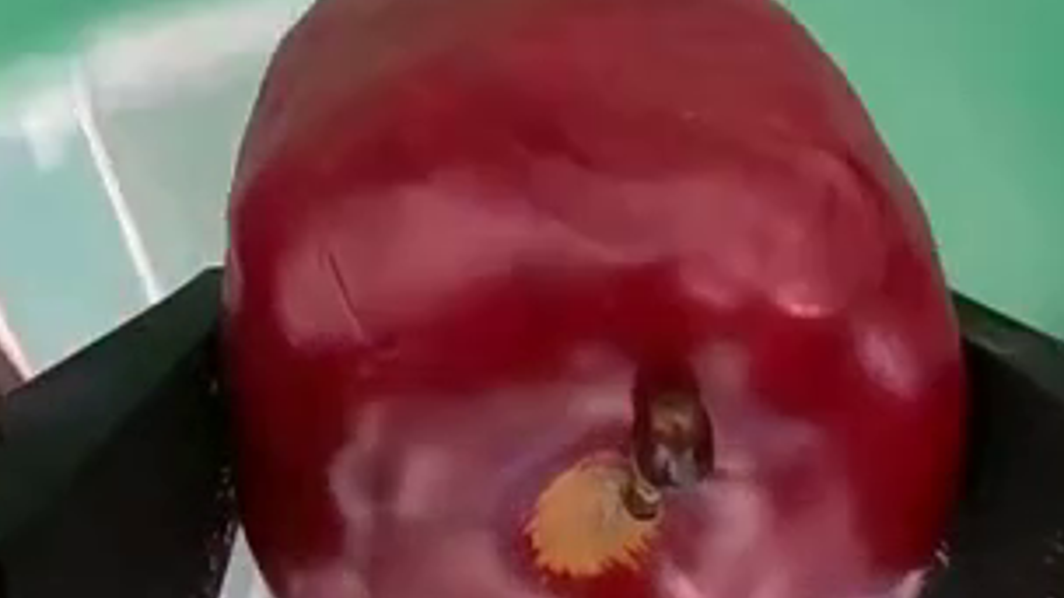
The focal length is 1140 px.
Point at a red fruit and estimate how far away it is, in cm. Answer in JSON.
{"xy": [589, 347], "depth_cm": 7.6}
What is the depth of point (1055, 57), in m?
0.261
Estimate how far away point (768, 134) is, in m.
0.080
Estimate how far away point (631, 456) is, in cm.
7.7
